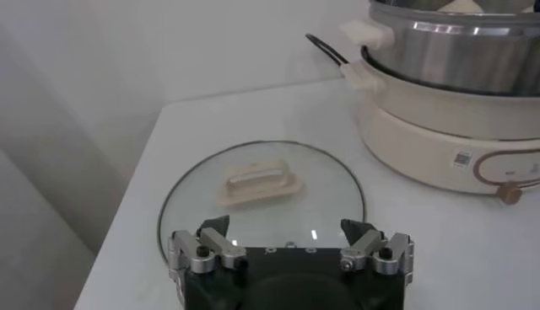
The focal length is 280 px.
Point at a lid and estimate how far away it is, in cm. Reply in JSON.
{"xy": [285, 190], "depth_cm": 35.8}
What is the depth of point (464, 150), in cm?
31.7
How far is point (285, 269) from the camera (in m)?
0.145
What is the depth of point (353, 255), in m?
0.150
